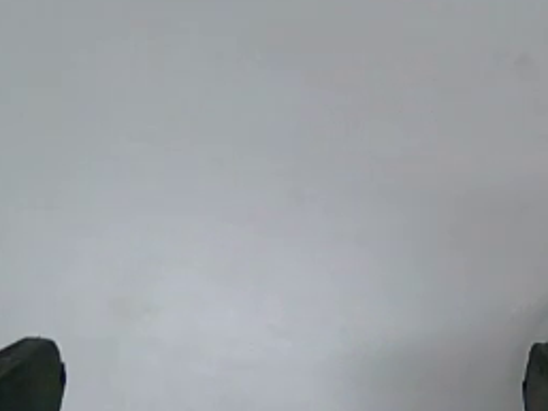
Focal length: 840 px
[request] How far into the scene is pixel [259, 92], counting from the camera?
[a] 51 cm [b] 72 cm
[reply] [a] 51 cm
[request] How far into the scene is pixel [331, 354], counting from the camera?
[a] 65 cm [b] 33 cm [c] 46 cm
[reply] [c] 46 cm
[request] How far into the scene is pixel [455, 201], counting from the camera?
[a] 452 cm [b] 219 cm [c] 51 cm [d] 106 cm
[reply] [c] 51 cm
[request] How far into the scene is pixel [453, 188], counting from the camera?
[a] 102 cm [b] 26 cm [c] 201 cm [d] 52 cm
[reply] [d] 52 cm
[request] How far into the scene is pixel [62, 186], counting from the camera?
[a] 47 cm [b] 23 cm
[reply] [a] 47 cm
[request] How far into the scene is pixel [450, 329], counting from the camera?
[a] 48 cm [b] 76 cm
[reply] [a] 48 cm
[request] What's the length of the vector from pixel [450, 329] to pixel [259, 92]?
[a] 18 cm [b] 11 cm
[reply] [a] 18 cm
